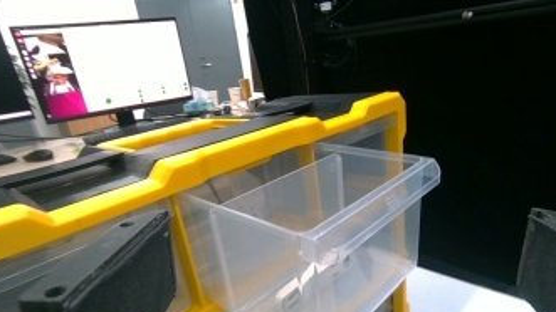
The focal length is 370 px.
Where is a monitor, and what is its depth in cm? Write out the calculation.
Position in the image: (104, 66)
Edges: (99, 21), (104, 113)
Size in pixels = sqrt((104 - 99)^2 + (113 - 21)^2) = 92 px
True size ≈ 35.2 cm
Depth = focal length * true size / size in pixels = 370 * 35.2 / 92 = 141.6 cm
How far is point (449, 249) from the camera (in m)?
1.486
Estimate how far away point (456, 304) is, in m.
0.524
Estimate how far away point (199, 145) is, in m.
0.235
